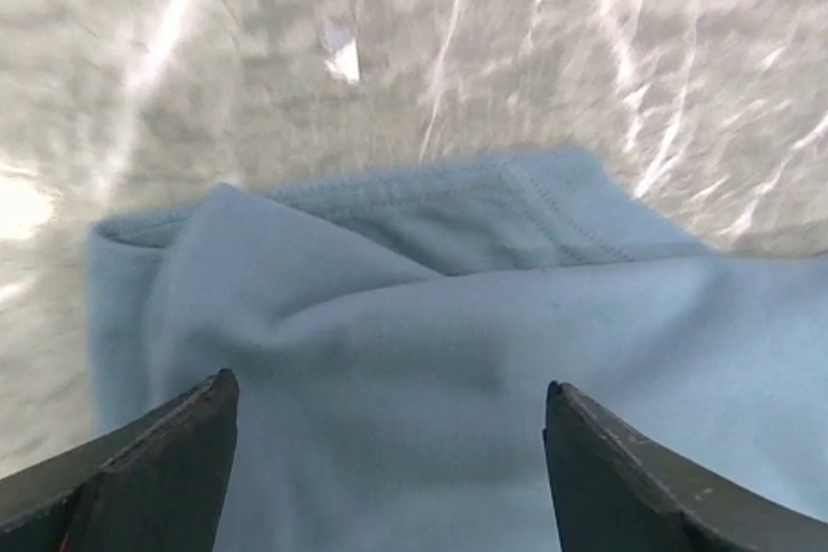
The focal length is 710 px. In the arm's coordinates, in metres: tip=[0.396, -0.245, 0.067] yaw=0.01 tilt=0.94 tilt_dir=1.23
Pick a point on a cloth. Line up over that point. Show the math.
Cloth: at (396, 315)
Going straight down, the gripper lands at: (342, 378)
Error right in the image ≈ 0.013 m
Error up in the image ≈ 0.016 m
Image right, in the arm's axes = (cos(yaw), sin(yaw)) = (cos(0.01), sin(0.01)) = (1.000, 0.010)
Image up, in the arm's axes = (-sin(yaw), cos(yaw)) = (-0.010, 1.000)
Move = error right * image right + error up * image up = 0.013 * (1.000, 0.010) + 0.016 * (-0.010, 1.000) = (0.013, 0.016) m
Goal = tip + move = (0.396, -0.245) + (0.013, 0.016) = (0.409, -0.229) m
Length of the move = sqrt(0.013^2 + 0.016^2) = 0.021 m
Lined up before moving (within 0.02 m)? 0.021 >= 0.02, so no
